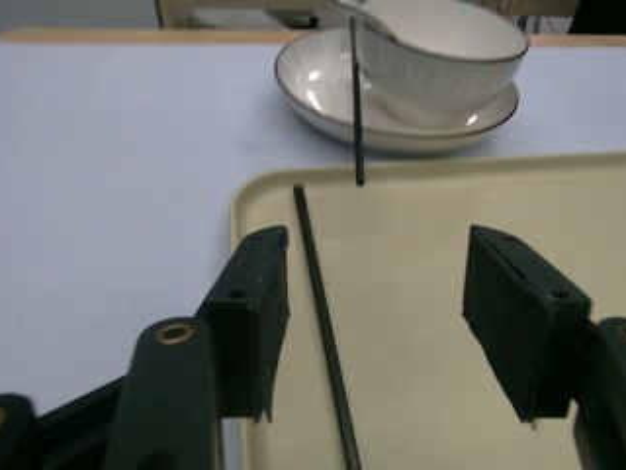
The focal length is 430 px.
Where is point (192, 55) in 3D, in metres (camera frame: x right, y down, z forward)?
(-0.108, -0.162, 0.389)

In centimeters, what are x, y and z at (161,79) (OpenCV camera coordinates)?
(-12.4, -12.7, 35.3)

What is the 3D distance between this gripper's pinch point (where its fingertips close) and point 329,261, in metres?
0.104

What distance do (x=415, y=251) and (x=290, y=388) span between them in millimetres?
100

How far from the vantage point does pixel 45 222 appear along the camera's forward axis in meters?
0.229

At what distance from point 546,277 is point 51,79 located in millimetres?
386

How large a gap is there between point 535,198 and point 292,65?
20.4 cm

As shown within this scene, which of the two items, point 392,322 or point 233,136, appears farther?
point 233,136

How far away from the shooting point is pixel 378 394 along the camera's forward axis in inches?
6.60

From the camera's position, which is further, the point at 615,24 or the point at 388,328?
the point at 615,24

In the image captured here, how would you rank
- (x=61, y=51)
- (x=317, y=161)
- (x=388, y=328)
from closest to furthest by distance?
(x=388, y=328)
(x=317, y=161)
(x=61, y=51)

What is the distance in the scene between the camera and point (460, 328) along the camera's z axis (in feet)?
0.630

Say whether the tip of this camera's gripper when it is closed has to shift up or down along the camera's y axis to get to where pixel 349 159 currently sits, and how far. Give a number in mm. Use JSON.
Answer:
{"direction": "up", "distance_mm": 58}

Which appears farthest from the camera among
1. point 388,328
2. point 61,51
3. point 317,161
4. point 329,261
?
point 61,51

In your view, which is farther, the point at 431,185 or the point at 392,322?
the point at 431,185

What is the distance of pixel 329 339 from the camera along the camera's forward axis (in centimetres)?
18.1

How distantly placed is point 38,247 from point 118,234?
0.037m

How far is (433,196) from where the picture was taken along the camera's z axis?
25.8 cm

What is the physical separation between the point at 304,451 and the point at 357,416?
0.078ft

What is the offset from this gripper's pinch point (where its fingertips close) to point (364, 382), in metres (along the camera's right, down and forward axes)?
(0.006, 0.052, 0.058)

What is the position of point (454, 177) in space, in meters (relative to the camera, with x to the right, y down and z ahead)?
(0.092, -0.037, 0.270)

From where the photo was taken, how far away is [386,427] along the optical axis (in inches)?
6.24

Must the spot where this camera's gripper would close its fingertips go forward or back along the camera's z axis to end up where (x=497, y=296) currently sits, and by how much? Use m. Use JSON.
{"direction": "back", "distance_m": 0.029}

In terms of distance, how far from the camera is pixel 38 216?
232 mm

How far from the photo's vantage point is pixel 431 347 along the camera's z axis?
0.184m

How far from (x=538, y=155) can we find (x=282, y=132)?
0.580 ft

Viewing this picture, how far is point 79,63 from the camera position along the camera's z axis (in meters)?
0.364
